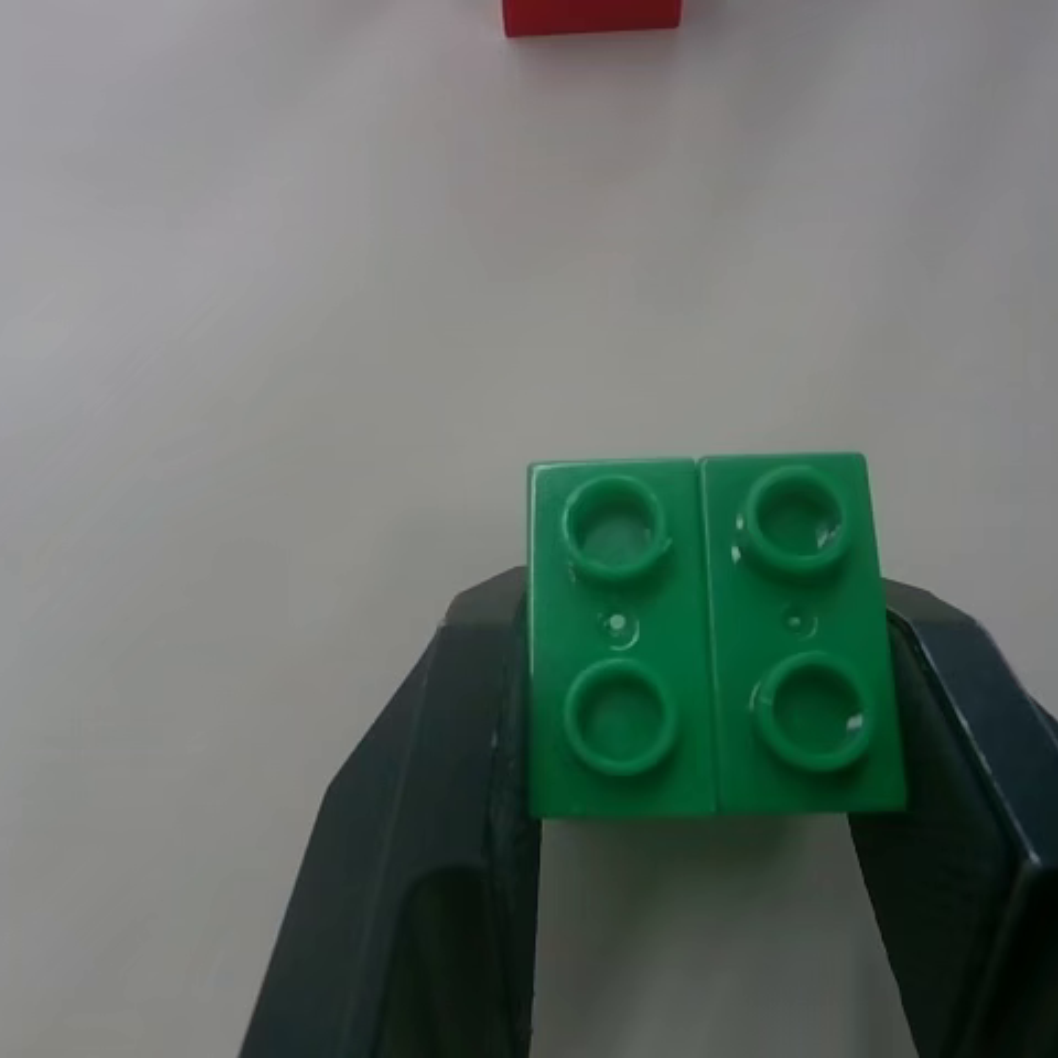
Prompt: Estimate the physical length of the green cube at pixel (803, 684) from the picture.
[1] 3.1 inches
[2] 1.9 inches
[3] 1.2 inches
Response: [3] 1.2 inches

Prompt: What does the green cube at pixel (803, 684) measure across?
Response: 0.6 inches

